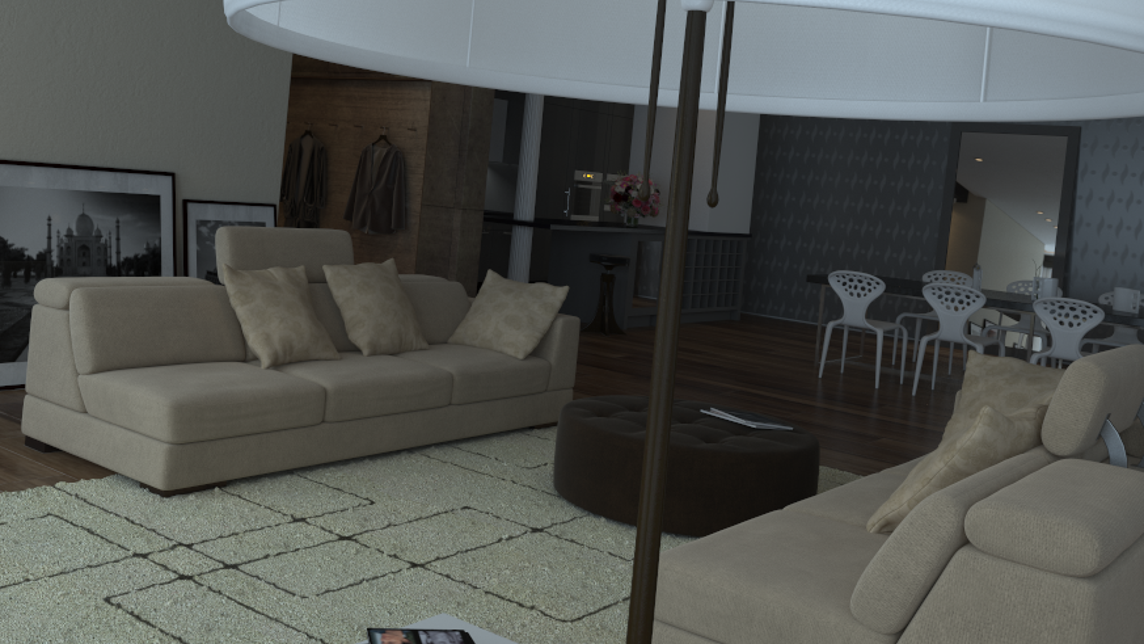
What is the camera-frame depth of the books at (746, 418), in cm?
480.7
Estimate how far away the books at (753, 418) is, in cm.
481.4
